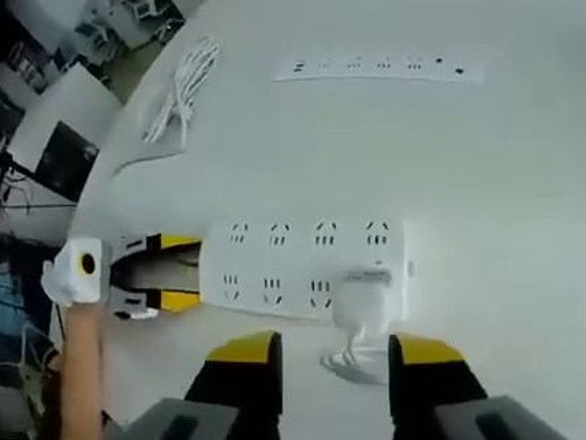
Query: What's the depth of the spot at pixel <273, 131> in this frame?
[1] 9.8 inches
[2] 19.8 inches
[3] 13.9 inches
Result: 3
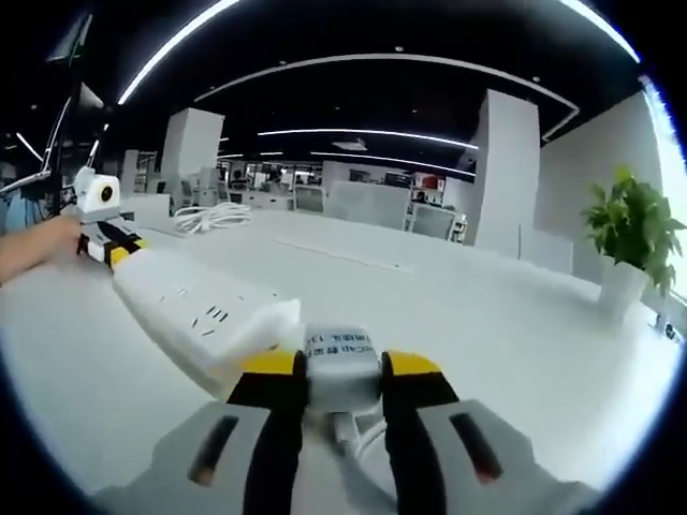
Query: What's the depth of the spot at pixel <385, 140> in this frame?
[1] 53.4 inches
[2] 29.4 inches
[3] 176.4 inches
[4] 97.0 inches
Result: 3
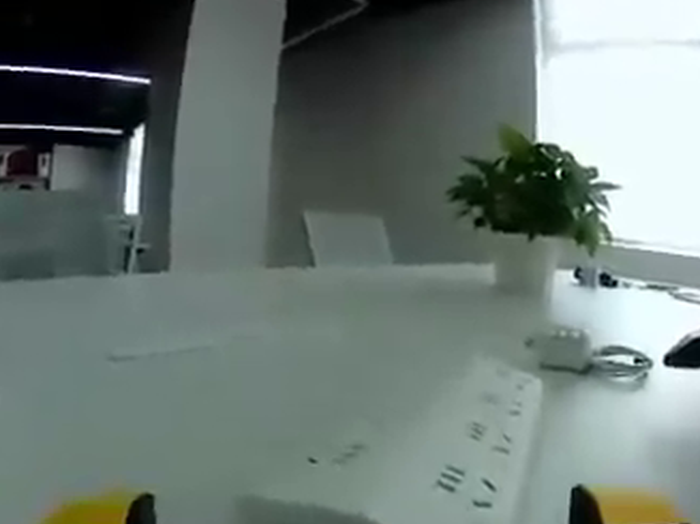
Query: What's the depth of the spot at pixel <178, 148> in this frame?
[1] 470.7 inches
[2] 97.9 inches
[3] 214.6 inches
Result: 2
